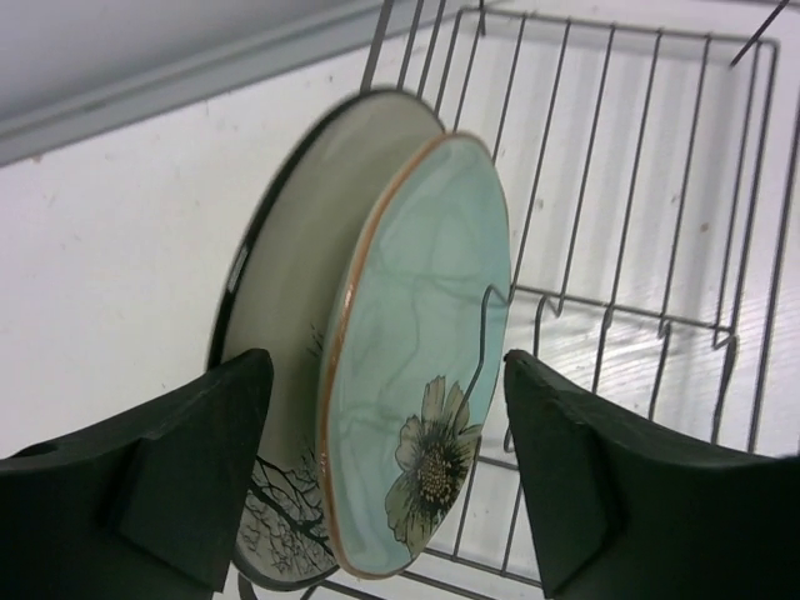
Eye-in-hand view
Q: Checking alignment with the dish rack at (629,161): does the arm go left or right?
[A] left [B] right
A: [B]
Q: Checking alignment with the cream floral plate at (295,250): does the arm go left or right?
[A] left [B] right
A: [A]
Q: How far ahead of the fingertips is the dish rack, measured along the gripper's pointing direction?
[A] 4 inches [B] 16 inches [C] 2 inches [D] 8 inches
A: [D]
